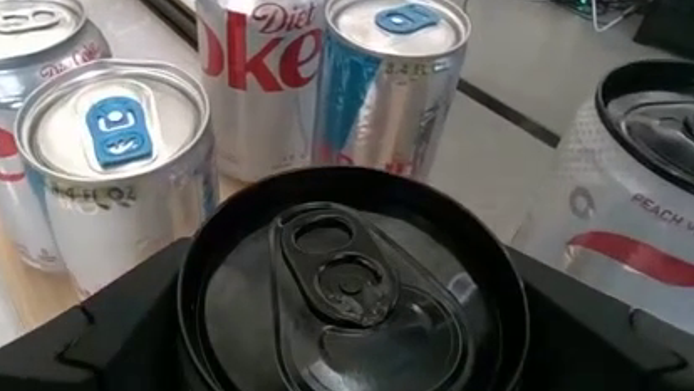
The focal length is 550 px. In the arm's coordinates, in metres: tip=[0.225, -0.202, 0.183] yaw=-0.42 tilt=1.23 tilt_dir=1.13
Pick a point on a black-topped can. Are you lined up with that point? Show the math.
Black-topped can: at (351, 292)
Where the gripper would land, going straight down: (342, 264)
Error right in the picture ≈ -0.003 m
Error up in the picture ≈ -0.019 m
Picture right, in the arm's axes = (cos(yaw), sin(yaw)) = (cos(-0.42), sin(-0.42)) = (0.913, -0.408)
Picture up, in the arm's axes = (-sin(yaw), cos(yaw)) = (0.408, 0.913)
Move = error right · picture right + error up · picture up = -0.003 · (0.913, -0.408) + (-0.019) · (0.408, 0.913) = (-0.010, -0.016) m
Goal = tip + move = (0.225, -0.202) + (-0.010, -0.016) = (0.215, -0.218) m
Length of the move = √((-0.010)² + (-0.016)²) = 0.019 m
Lined up (within 0.02 m)? 0.019 < 0.02, so yes
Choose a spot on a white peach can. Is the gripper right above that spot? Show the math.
White peach can: at (693, 202)
Where the gripper would land, going straight down: (342, 264)
Error right in the picture ≈ 0.069 m
Error up in the picture ≈ 0.007 m
Picture right, in the arm's axes = (cos(yaw), sin(yaw)) = (cos(-0.42), sin(-0.42)) = (0.913, -0.408)
Picture up, in the arm's axes = (-sin(yaw), cos(yaw)) = (0.408, 0.913)
Move = error right · picture right + error up · picture up = 0.069 · (0.913, -0.408) + 0.007 · (0.408, 0.913) = (0.066, -0.022) m
Goal = tip + move = (0.225, -0.202) + (0.066, -0.022) = (0.291, -0.224) m
Length of the move = √(0.066² + (-0.022)²) = 0.070 m
Lined up (within 0.02 m)? 0.070 ≥ 0.02, so no
